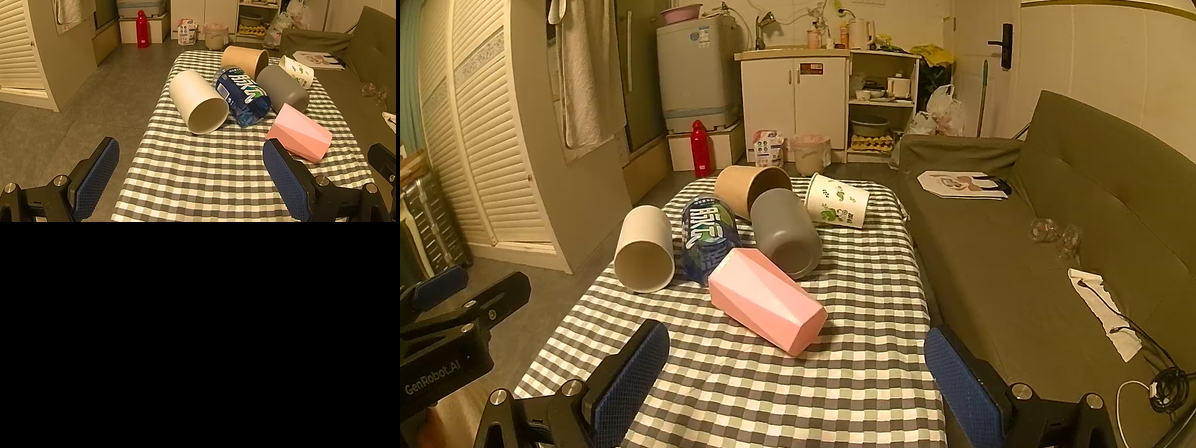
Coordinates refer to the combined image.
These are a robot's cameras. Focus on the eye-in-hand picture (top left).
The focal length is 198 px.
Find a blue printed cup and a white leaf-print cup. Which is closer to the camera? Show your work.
Blue printed cup: pixel (243, 96), depth ≈ 30.3 cm
White leaf-print cup: pixel (296, 71), depth ≈ 40.3 cm
Depths: 30.3 < 40.3
Closer to the camera: blue printed cup
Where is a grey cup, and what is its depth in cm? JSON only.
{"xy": [283, 87], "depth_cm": 32.8}
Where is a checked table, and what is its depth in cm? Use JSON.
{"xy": [207, 191], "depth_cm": 22.6}
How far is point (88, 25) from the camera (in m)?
1.38
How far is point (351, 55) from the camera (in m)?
0.99
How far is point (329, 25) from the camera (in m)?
1.43
